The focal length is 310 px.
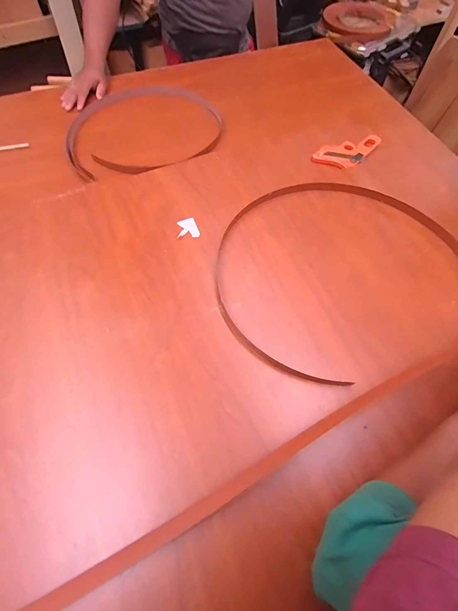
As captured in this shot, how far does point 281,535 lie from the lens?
15.42 inches

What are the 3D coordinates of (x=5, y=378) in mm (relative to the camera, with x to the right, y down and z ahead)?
(-347, 113, 489)

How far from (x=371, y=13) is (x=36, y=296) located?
1.922 m

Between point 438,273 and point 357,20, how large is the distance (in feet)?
5.102

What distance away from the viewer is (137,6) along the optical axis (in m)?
1.087

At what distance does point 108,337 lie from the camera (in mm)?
515

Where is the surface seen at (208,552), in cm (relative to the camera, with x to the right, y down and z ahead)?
(-2.6, 30.9, 39.5)

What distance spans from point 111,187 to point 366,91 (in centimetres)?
81.4

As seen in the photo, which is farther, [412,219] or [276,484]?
[412,219]

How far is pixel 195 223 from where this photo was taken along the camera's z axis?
0.631 metres

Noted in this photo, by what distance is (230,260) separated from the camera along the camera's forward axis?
587mm

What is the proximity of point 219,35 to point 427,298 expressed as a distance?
116.4cm

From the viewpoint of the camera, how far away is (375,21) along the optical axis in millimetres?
1436

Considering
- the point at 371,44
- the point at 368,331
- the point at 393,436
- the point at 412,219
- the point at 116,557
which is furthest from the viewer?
the point at 371,44

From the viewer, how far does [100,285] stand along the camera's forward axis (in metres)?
0.562

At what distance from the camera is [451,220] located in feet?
2.176

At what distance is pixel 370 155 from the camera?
75.9 cm

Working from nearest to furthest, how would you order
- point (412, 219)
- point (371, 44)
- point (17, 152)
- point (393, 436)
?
point (393, 436) < point (412, 219) < point (17, 152) < point (371, 44)

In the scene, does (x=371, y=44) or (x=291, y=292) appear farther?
(x=371, y=44)

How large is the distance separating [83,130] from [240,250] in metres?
0.574

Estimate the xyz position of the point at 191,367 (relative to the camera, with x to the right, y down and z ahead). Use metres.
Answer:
(-0.060, 0.098, 0.503)

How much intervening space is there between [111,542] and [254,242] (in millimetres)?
508
